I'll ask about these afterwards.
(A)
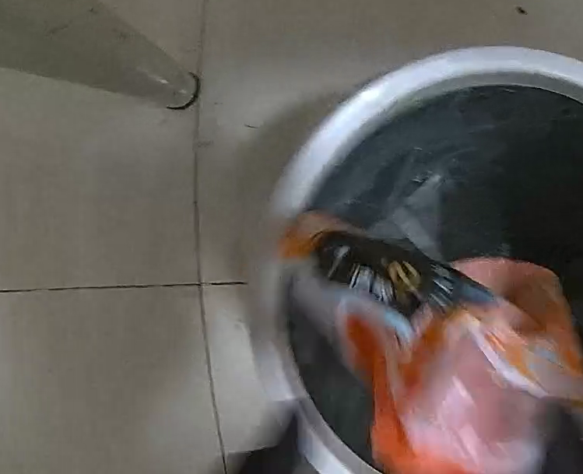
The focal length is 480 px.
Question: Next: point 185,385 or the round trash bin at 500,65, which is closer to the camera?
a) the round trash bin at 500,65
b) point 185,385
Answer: a)

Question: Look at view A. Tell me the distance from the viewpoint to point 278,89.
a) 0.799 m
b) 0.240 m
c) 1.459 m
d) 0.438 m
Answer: d)

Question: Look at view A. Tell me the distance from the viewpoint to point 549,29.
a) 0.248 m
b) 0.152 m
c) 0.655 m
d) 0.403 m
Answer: d)

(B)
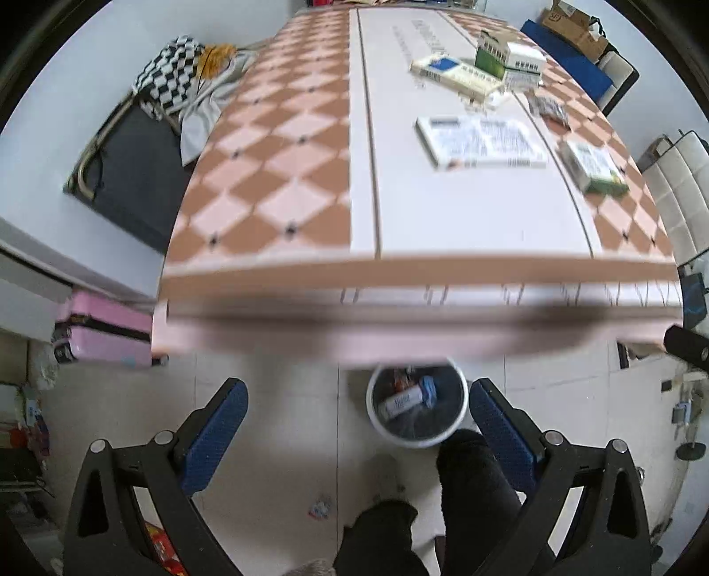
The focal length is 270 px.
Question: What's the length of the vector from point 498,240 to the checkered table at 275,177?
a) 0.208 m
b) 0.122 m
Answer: a)

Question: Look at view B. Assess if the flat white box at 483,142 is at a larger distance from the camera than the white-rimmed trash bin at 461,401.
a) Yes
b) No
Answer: b)

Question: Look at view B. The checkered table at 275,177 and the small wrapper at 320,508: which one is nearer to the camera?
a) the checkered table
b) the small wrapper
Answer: a)

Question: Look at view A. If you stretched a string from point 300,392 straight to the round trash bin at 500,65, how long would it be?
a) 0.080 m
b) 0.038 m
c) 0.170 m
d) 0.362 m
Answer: c)

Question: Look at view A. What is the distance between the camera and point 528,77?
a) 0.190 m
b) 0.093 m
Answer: a)

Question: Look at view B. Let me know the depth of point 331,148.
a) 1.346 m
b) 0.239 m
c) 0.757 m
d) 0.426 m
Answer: b)

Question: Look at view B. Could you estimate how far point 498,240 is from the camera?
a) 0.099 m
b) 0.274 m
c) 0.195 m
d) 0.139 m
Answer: c)

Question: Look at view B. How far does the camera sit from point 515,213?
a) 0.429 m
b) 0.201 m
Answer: b)

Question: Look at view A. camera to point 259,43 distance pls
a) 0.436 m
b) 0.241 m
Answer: a)

